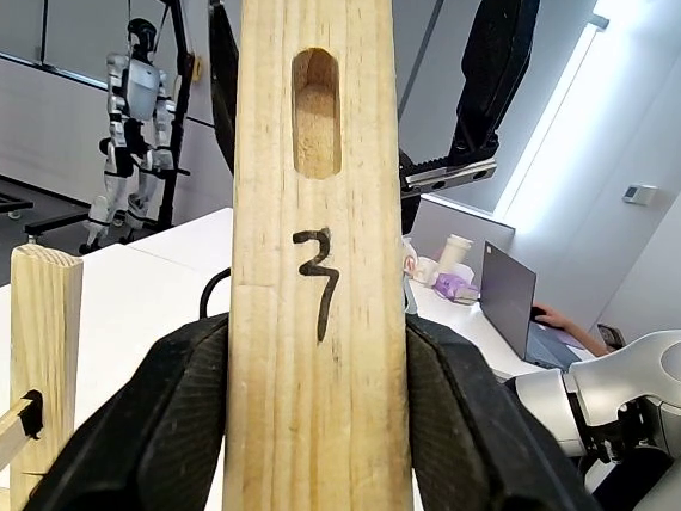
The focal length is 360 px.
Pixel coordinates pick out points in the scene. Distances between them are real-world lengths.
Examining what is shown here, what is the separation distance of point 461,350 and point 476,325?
103.6cm

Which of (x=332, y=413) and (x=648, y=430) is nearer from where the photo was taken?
(x=332, y=413)

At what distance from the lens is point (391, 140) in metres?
0.095

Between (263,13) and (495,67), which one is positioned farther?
(495,67)

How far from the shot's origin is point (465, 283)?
114.1 cm

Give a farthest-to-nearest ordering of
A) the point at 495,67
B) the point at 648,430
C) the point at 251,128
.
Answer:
the point at 648,430 → the point at 495,67 → the point at 251,128

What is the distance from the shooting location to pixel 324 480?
0.071m

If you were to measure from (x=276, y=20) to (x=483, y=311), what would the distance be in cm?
114.4

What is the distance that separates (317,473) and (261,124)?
0.081 meters

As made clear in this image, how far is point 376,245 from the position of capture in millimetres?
86

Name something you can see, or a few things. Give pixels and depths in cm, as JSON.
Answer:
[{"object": "loose wooden leg", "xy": [318, 278], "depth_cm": 8.3}]

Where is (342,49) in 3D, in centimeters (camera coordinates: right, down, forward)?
(0.0, -5.3, 10.0)

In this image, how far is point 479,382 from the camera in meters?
0.063

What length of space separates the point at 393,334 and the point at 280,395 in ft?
0.092

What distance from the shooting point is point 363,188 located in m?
0.091

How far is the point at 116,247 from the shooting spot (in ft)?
2.554

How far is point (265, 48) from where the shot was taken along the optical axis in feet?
0.319

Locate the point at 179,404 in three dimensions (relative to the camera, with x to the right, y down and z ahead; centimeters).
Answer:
(-2.7, 2.5, 5.8)
